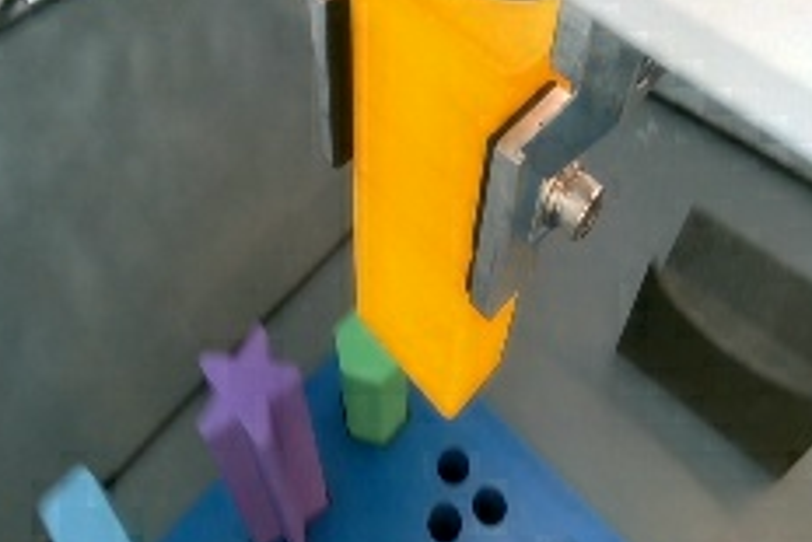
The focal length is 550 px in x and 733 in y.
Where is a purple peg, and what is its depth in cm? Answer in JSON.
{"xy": [257, 424], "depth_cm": 21.9}
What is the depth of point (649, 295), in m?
0.360
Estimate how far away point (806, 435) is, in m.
0.326
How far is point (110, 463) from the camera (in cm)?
36.7
